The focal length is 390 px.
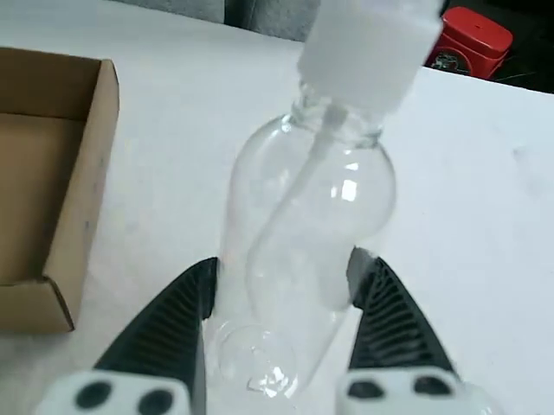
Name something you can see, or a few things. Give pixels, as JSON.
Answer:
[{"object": "clear bottle", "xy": [346, 191]}]

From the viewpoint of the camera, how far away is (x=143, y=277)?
0.695 ft

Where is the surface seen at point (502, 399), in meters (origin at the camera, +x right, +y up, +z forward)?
(0.125, -0.110, 0.223)

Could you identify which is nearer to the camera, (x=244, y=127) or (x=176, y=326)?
(x=176, y=326)

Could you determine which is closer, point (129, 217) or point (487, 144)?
point (129, 217)

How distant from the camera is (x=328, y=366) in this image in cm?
20.9

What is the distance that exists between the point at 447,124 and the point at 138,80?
0.296 metres

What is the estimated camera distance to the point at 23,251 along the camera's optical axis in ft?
0.677

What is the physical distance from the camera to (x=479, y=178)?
1.163 ft

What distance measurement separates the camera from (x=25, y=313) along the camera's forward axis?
165 millimetres

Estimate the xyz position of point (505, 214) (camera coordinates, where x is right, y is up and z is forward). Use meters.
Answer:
(0.188, -0.006, 0.332)

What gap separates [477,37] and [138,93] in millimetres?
1402

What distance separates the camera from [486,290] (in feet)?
0.890

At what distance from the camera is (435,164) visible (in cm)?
35.0

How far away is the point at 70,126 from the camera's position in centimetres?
26.6

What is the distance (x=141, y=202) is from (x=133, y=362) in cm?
17.4

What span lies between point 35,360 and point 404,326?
166mm

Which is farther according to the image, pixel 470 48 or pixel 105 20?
pixel 470 48
